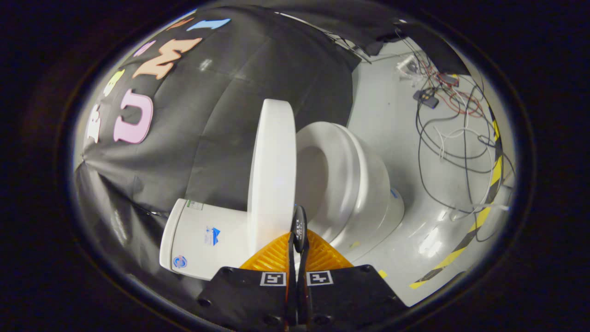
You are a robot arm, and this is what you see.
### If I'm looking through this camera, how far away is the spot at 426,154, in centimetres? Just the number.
35.6

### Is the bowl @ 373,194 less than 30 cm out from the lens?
yes

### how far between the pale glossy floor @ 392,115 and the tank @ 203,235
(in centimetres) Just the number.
86.1

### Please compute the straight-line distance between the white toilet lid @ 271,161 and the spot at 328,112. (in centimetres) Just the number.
67.9

